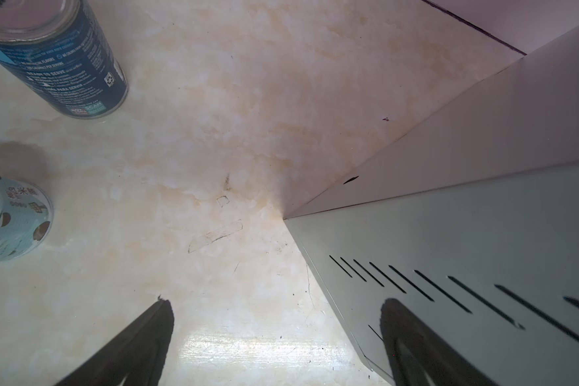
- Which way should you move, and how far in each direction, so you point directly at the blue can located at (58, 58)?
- 17.0 centimeters to the left, then 9.5 centimeters up
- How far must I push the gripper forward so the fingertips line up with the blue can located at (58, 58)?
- 14.0 centimeters
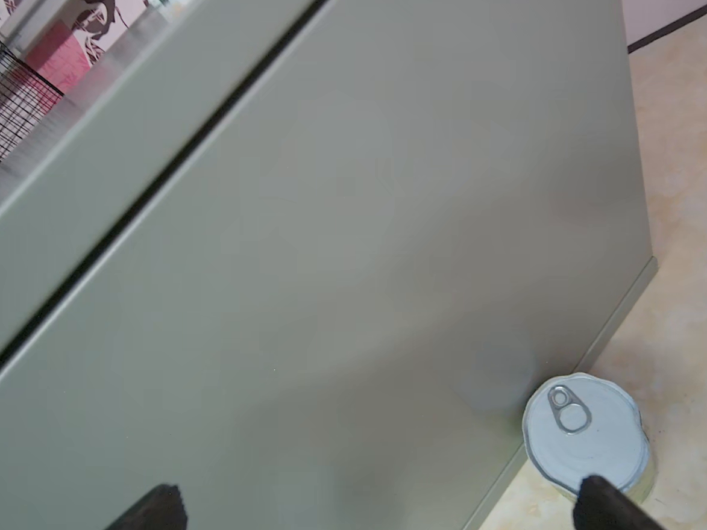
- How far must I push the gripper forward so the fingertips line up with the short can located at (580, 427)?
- 13.1 centimeters
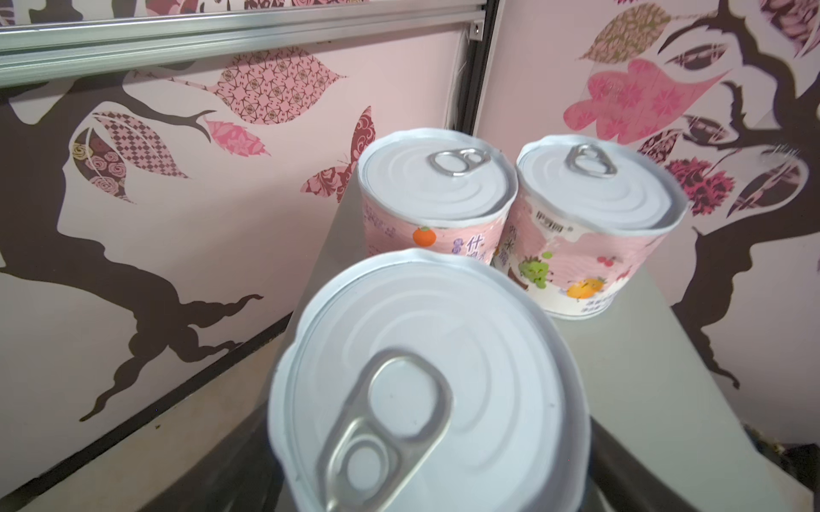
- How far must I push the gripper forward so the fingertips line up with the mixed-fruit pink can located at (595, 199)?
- 6.1 centimeters
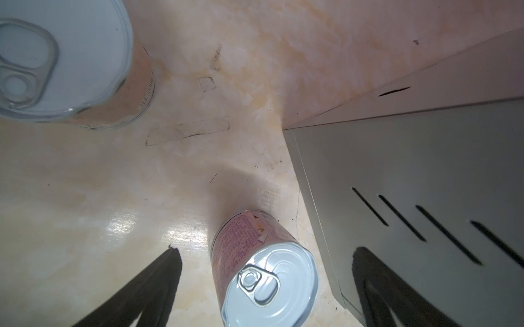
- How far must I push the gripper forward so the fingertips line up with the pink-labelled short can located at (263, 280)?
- 1.5 centimeters
